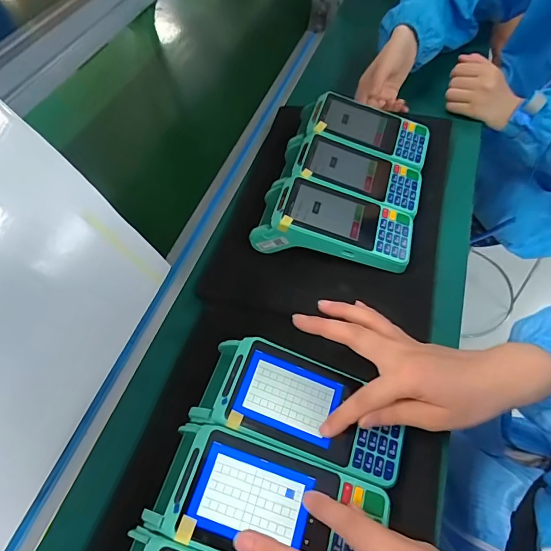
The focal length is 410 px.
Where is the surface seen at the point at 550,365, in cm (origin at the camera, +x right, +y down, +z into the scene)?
(19.9, 6.5, 29.4)

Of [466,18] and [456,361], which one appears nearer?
[456,361]

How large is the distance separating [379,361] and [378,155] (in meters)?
0.281

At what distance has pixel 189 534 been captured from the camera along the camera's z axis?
0.868 ft

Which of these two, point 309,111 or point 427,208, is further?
point 309,111

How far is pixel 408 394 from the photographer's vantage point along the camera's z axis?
29.2cm

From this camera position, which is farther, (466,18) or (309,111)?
(466,18)

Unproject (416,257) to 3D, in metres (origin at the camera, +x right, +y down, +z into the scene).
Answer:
(0.153, -0.019, 0.440)

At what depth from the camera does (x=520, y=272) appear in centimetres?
127.8

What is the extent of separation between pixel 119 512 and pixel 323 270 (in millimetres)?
314

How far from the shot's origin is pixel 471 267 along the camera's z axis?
1.321 meters

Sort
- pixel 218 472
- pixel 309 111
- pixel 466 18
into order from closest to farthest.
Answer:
pixel 218 472, pixel 309 111, pixel 466 18

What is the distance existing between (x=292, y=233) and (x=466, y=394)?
22.0 centimetres

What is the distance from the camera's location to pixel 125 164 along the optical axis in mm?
1293

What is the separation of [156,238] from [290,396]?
132.6 cm

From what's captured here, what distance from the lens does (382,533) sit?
23.7cm

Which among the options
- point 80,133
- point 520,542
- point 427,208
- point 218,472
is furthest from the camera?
point 80,133

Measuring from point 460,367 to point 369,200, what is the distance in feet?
0.733

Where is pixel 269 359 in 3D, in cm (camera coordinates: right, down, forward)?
(-0.5, 6.9, 33.4)

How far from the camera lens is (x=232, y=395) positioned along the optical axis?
0.313 m

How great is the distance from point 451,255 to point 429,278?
0.046m

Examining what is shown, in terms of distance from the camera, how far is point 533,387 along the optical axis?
0.286m

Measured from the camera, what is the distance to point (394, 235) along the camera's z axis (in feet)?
1.423
